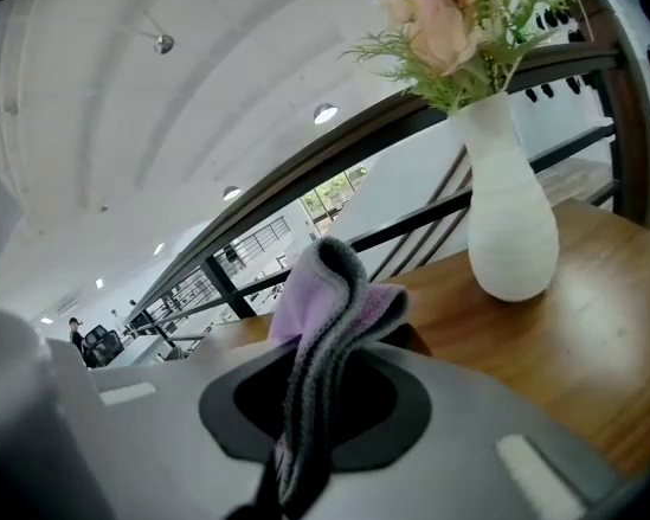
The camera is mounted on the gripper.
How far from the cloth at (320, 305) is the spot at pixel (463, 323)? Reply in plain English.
The direct distance between the spot at pixel (463, 323) and the cloth at (320, 305) works out to 0.192 metres.

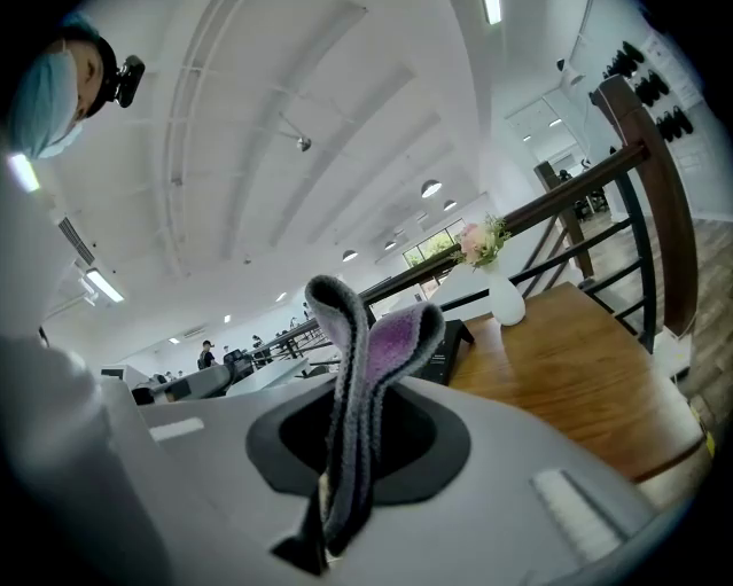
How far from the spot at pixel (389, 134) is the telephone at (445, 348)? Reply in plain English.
The direct distance between the telephone at (445, 348) and the spot at pixel (389, 134) works out to 4.477 metres.

